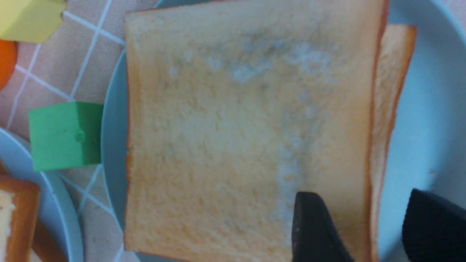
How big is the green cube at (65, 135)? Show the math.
Actual size ≈ 3.8 cm
Endpoints: (30, 139), (100, 132)
Size in pixels = √((100 − 30)² + (139 − 132)²) = 70 px
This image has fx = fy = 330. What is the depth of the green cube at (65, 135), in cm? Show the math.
Distance from the camera = focal length × actual size / size in pixels = 330 × 3.8 / 70 = 17.9 cm
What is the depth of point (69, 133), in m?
0.171
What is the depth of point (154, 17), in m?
0.146
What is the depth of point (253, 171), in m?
0.132
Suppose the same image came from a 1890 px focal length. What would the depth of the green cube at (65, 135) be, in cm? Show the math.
Distance from the camera = focal length × actual size / size in pixels = 1890 × 3.8 / 70 = 102.6 cm
